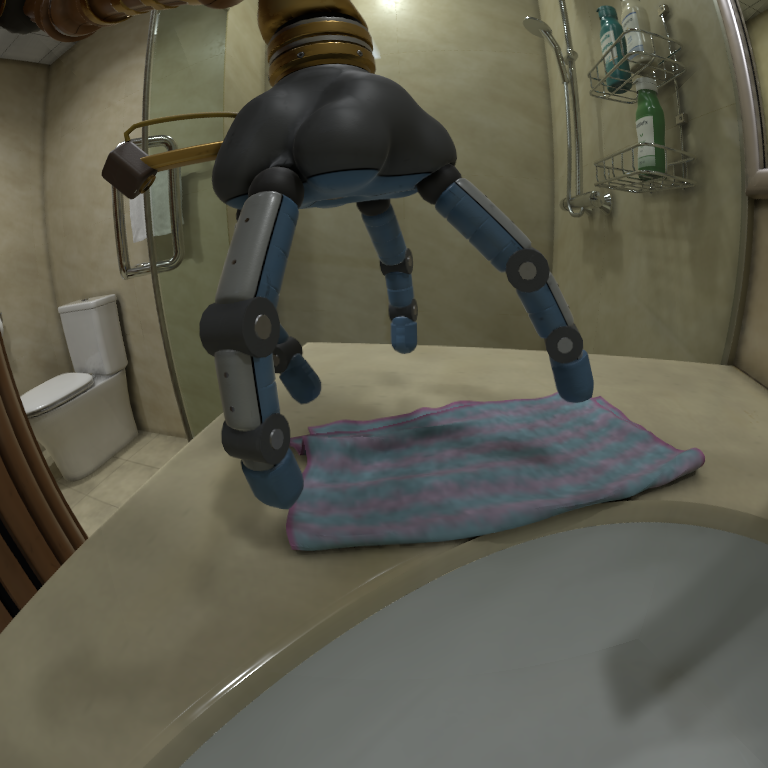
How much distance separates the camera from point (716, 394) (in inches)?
11.36

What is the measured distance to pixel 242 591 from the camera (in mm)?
138

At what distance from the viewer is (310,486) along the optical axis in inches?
7.92

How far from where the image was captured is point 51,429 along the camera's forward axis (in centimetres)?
120.0

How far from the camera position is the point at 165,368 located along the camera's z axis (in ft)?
5.342

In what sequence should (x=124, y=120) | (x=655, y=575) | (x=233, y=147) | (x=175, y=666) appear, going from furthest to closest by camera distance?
1. (x=124, y=120)
2. (x=655, y=575)
3. (x=233, y=147)
4. (x=175, y=666)

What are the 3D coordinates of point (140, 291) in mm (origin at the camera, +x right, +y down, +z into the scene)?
(-1152, -438, 1488)

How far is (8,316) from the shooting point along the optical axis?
130.9cm

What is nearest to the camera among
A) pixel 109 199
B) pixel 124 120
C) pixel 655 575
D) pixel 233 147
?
pixel 233 147

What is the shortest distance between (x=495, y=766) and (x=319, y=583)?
0.195 metres

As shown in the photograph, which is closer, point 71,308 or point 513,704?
point 513,704

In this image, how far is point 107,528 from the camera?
164mm

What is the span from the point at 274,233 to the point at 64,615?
0.195 meters

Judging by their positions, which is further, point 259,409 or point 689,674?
point 689,674

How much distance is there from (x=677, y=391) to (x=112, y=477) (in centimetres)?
200.3

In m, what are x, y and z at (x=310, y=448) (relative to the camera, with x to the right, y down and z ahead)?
(-0.045, 0.040, 0.227)

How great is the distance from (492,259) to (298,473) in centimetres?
13.2

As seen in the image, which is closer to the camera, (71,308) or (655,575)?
(655,575)

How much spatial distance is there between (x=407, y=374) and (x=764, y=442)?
34.7cm

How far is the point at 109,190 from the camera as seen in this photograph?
1.307 metres

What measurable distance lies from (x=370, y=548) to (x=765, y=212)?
569 mm

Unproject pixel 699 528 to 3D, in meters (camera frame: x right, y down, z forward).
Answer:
(0.199, 0.091, 0.166)

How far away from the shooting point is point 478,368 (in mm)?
371
